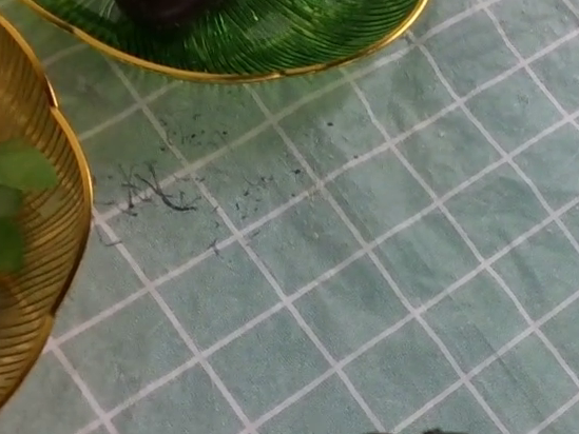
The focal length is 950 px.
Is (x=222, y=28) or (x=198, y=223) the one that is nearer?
(x=198, y=223)

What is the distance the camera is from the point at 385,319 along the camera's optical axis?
0.448m

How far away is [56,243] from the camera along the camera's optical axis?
1.366ft

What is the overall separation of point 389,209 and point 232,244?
80 mm

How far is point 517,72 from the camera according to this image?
513mm

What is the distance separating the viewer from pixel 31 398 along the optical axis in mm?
416

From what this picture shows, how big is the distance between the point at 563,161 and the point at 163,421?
0.797 ft

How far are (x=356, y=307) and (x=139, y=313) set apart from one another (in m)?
0.099

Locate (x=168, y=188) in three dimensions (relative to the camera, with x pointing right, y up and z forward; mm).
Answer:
(-57, 13, 461)

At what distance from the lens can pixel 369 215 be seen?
0.466 meters

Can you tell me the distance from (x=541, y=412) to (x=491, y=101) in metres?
0.168

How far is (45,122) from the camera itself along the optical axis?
432mm

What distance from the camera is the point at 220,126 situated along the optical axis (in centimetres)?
47.5

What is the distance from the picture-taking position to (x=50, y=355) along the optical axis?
424mm

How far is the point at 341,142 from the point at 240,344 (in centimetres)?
11.5

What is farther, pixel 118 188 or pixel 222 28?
pixel 222 28

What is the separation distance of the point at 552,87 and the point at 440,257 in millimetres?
124

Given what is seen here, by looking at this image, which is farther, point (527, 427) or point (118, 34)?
point (118, 34)

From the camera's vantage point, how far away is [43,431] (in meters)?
0.411

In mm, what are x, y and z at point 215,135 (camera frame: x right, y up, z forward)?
(-35, 40, 473)

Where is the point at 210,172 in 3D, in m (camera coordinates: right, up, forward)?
(-0.038, 0.021, 0.466)
